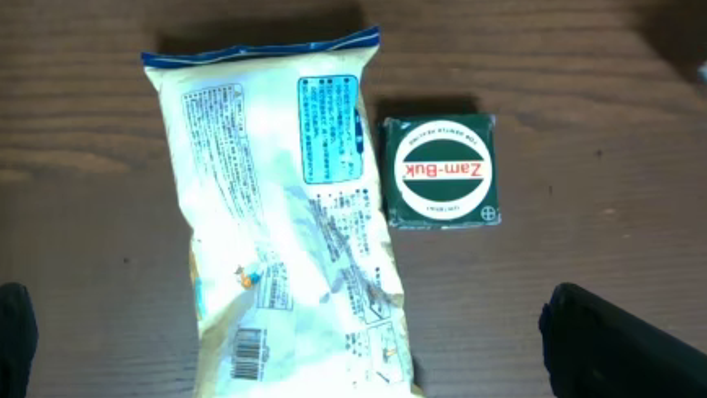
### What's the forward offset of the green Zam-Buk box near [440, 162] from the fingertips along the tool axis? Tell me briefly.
18.9 centimeters from the fingertips.

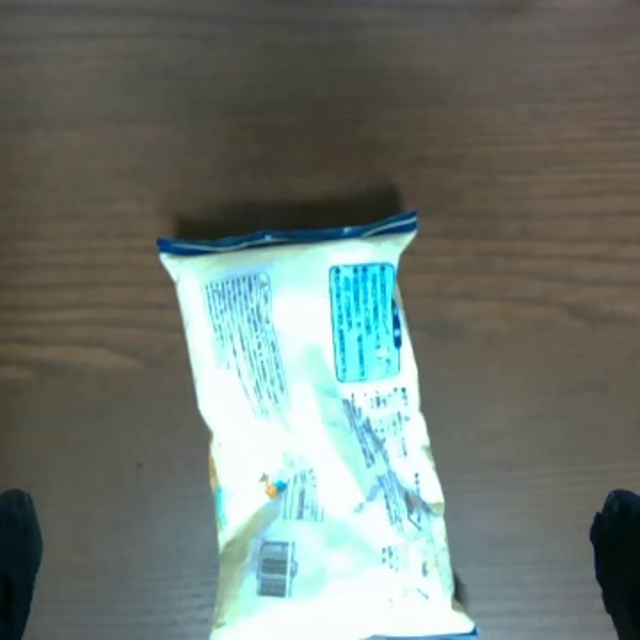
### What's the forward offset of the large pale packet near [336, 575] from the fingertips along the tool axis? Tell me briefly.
11.7 centimeters from the fingertips.

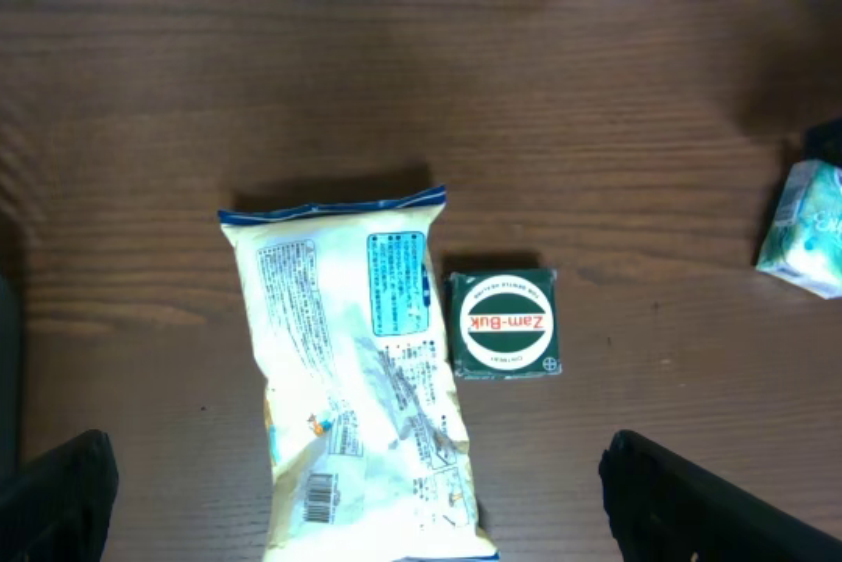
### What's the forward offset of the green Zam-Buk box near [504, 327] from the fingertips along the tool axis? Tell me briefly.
18.5 centimeters from the fingertips.

